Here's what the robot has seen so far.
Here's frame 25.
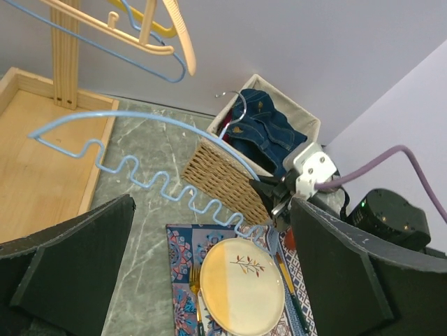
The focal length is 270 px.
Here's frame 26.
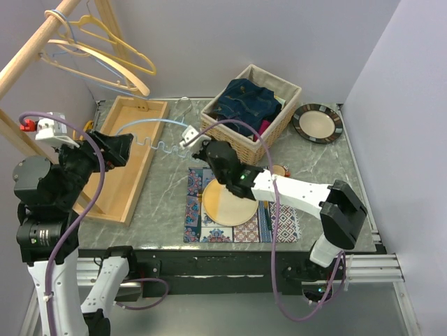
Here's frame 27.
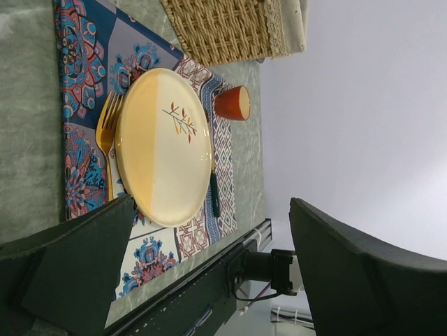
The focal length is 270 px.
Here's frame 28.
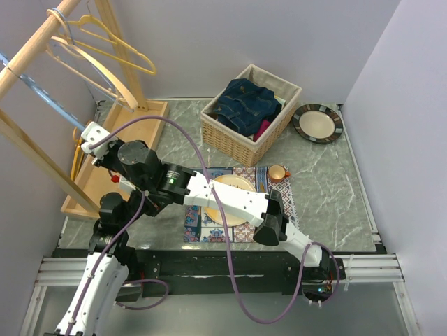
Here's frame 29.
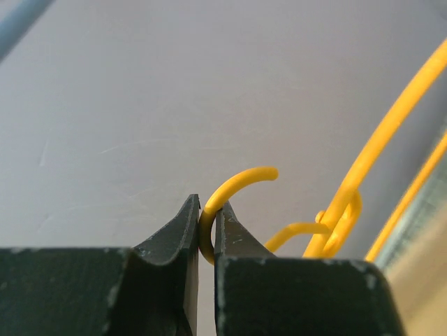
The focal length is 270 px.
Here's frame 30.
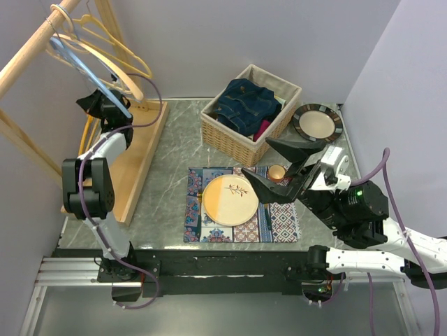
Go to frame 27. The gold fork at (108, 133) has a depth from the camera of 27.3 centimetres.
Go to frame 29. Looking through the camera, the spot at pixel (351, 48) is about 29.2 centimetres away.
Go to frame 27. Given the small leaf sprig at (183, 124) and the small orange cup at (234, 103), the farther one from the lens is the small orange cup.
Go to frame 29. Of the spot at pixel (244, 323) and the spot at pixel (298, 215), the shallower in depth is the spot at pixel (244, 323).
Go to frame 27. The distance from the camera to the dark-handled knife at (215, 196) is 49.9 centimetres.
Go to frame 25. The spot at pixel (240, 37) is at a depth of 70.6 centimetres.
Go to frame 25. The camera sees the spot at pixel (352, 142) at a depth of 104.1 centimetres.
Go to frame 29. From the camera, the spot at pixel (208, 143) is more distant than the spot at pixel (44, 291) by 23.1 centimetres.
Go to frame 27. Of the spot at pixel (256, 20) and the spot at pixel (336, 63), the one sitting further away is the spot at pixel (336, 63).
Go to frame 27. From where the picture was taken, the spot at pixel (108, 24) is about 26.6 centimetres away.
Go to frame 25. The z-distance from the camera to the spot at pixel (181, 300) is 52.4 centimetres.
